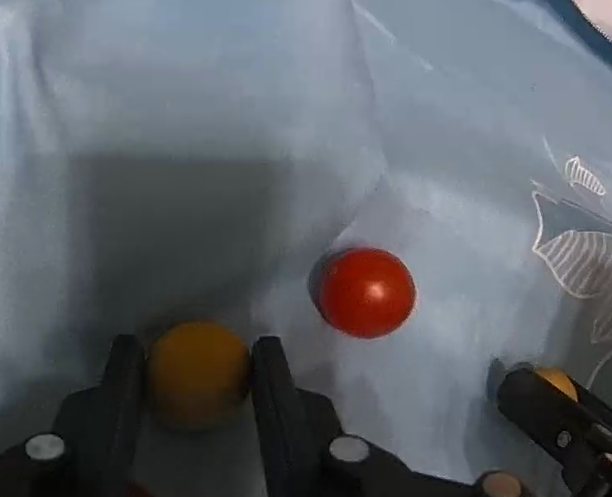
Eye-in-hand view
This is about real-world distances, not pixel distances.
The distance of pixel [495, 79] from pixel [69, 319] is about eleven inches.
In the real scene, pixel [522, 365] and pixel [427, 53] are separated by six inches, point to point.
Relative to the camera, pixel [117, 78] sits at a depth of five inches.
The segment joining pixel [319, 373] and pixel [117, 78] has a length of four inches.
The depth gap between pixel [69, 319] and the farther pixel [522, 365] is three inches.
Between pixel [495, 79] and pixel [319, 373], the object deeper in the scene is pixel [495, 79].
